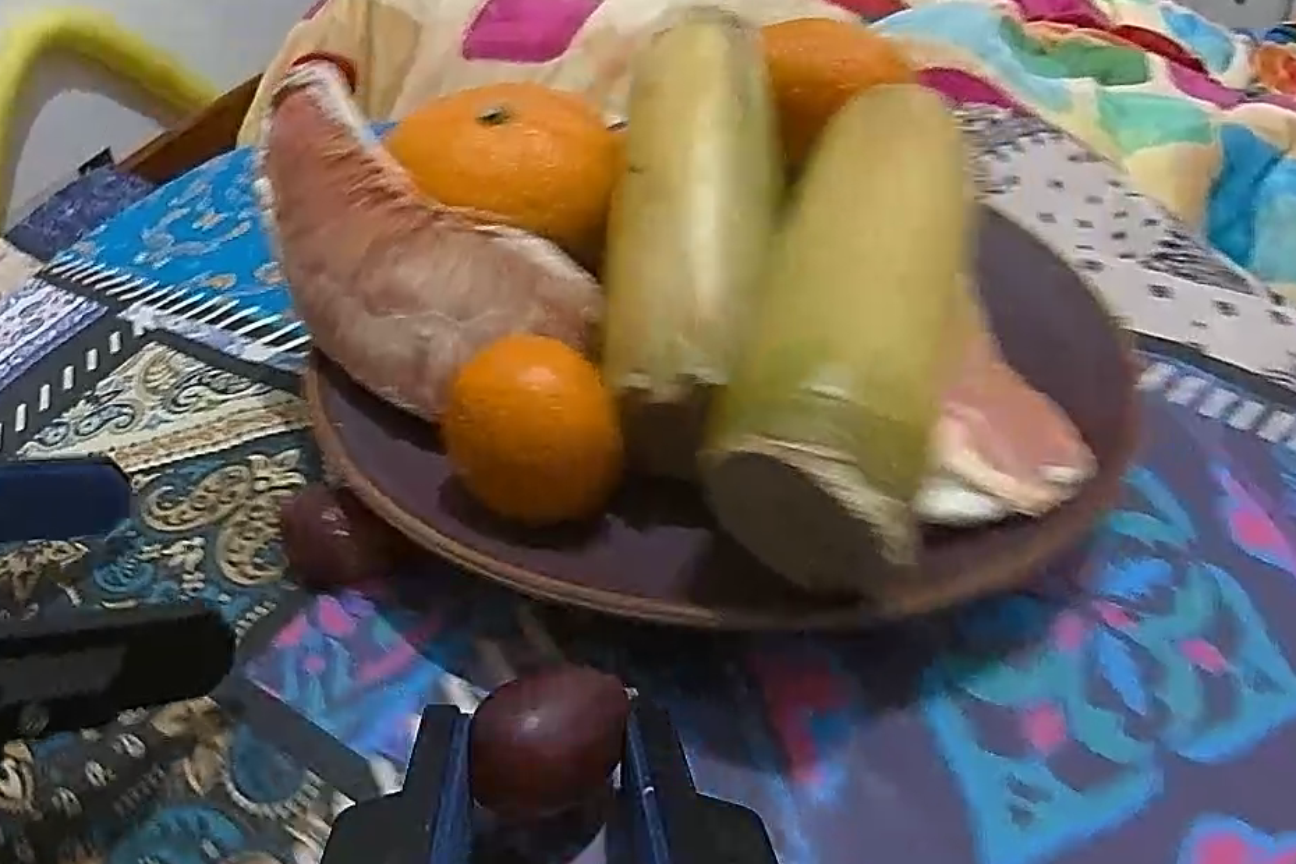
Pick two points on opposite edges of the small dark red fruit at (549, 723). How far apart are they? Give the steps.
Actual size ≈ 2.1 cm
Edge pixels: (549, 669), (549, 817)
Size in pixels = 817 - 669 = 148 px
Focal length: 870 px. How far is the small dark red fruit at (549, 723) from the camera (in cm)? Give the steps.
Depth = focal length · actual size / size in pixels = 870 · 2.1 / 148 = 12.3 cm
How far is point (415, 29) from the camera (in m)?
0.59
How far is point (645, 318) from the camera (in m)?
0.15
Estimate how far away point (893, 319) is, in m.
0.12
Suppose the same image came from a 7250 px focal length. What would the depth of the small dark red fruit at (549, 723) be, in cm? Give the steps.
Depth = focal length · actual size / size in pixels = 7250 · 2.1 / 148 = 102.9 cm
